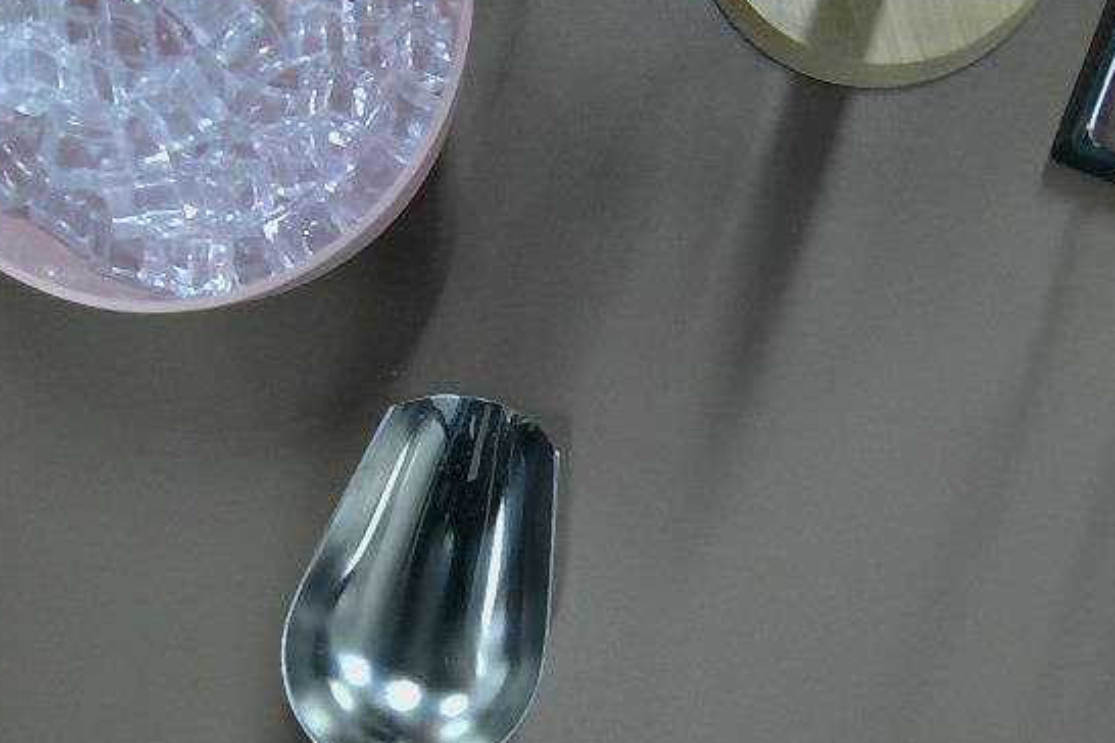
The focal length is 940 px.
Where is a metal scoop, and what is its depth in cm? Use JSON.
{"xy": [419, 613], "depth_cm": 36.5}
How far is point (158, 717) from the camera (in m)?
0.40
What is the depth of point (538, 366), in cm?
39.0
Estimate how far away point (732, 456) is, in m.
0.39
